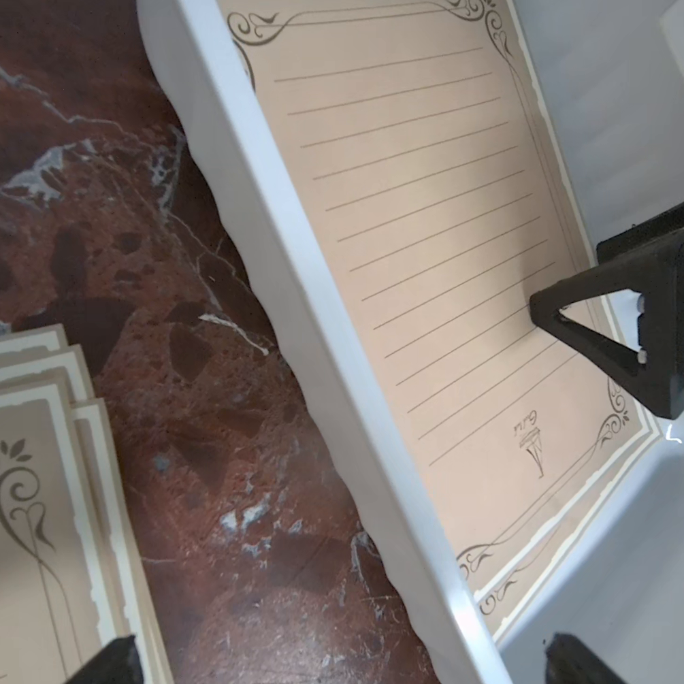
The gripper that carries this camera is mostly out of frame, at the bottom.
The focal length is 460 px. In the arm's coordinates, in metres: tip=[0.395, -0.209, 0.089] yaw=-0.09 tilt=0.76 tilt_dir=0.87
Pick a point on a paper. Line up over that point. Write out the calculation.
Paper: pixel (393, 84)
Going straight down, the gripper lands at: (241, 581)
Offset right in the picture: about 0.060 m
Offset up in the picture: about 0.195 m
Picture right, in the arm's axes = (cos(yaw), sin(yaw)) = (cos(-0.09), sin(-0.09)) = (0.996, -0.090)
Picture up, in the arm's axes = (-sin(yaw), cos(yaw)) = (0.090, 0.996)
Move = offset right * picture right + offset up * picture up = 0.060 * (0.996, -0.090) + 0.195 * (0.090, 0.996) = (0.077, 0.189) m
New position = tip + move = (0.395, -0.209) + (0.077, 0.189) = (0.472, -0.020) m
Distance to move = sqrt(0.077^2 + 0.189^2) = 0.204 m
Already lined up (within 0.02 m)? 0.204 >= 0.02, so no
